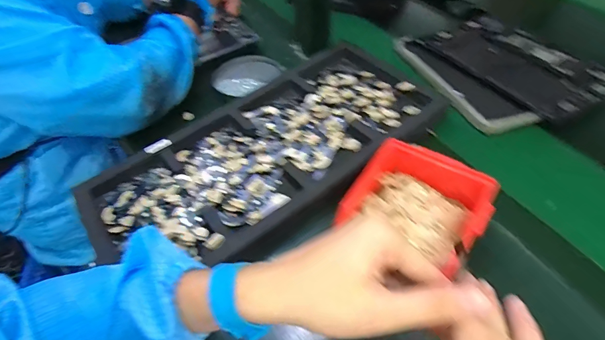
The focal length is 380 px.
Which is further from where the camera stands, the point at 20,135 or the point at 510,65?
the point at 510,65

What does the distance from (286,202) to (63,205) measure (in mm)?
429

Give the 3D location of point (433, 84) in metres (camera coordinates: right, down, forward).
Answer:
(0.195, -0.130, 0.574)

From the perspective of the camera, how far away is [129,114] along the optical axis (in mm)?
534

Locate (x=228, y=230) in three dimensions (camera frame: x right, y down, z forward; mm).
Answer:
(-88, 71, 447)

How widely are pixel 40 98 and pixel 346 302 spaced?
1.459 feet

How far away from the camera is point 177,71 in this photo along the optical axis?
0.542 metres

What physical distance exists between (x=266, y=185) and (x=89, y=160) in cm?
34.6

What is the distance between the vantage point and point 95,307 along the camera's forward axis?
11.08 inches

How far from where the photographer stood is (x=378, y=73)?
642 mm

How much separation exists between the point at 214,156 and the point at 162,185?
3.11 inches

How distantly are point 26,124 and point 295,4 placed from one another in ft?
1.447

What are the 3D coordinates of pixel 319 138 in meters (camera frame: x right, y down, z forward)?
(0.023, -0.045, 0.531)

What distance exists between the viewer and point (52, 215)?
635 mm

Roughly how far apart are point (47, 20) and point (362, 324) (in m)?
0.501

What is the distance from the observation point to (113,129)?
0.549 m

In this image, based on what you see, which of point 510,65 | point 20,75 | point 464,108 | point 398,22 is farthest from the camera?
point 398,22

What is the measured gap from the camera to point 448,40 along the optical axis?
683 millimetres

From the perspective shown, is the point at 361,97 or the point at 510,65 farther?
the point at 510,65

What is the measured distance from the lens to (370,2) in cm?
76.3

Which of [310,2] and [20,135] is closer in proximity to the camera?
[20,135]

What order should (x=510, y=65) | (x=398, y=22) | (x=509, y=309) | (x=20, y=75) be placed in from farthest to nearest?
(x=398, y=22) > (x=510, y=65) > (x=20, y=75) > (x=509, y=309)

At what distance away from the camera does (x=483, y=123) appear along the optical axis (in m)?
0.540
